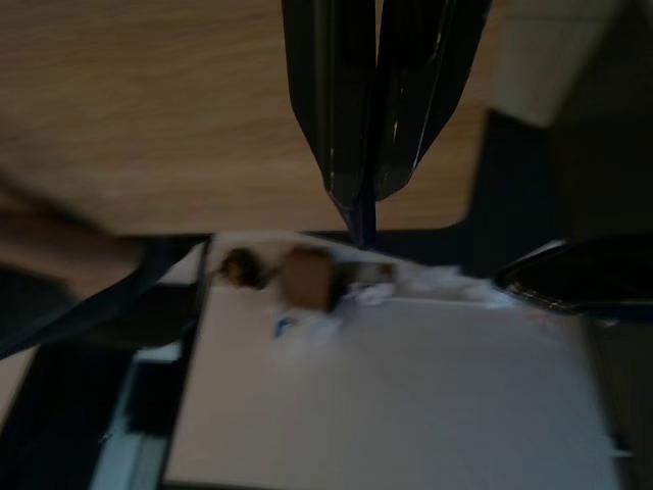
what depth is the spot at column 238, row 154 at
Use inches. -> approximately 14.0 in
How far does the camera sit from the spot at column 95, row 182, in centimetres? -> approximately 41.1 cm
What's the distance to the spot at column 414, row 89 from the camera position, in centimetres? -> approximately 6.6 cm
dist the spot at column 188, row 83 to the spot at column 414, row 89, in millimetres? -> approximately 270 mm
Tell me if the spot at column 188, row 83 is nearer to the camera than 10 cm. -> no
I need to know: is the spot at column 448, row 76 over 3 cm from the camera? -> yes
